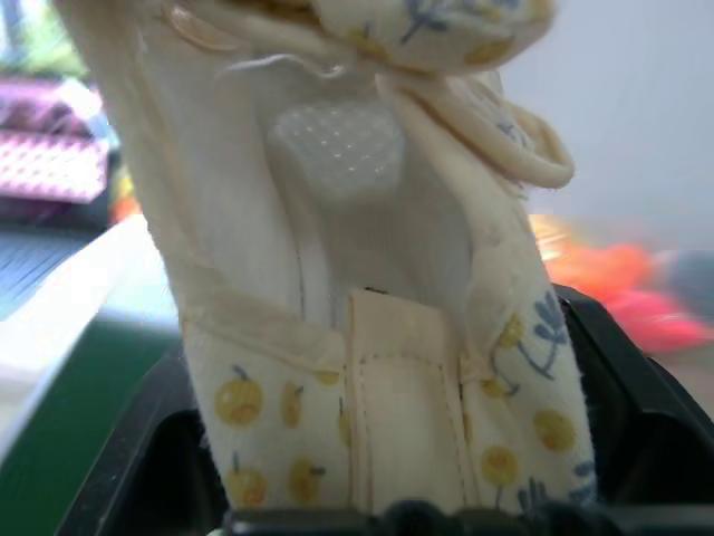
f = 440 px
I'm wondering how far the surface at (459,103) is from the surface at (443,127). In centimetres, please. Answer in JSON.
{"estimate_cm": 0.4}
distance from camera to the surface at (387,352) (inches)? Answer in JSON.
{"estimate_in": 2.5}
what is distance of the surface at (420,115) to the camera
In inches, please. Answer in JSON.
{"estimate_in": 2.5}
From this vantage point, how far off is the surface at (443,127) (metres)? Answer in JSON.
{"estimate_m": 0.064}
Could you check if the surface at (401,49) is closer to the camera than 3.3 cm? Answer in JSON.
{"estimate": false}
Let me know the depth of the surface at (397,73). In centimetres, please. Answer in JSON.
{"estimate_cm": 6.2}
